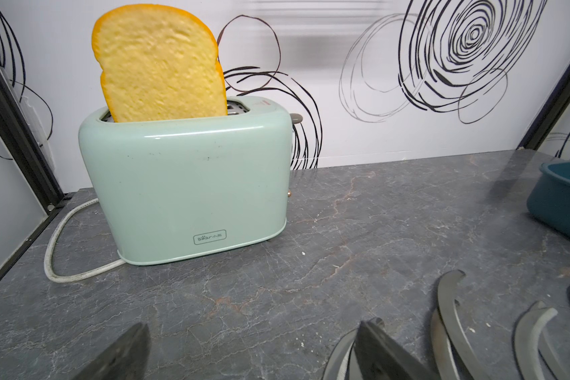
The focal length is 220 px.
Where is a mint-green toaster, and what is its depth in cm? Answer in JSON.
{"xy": [190, 180], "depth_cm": 22.6}
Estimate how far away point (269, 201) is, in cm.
27.2
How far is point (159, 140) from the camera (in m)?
0.204
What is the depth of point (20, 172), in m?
0.402
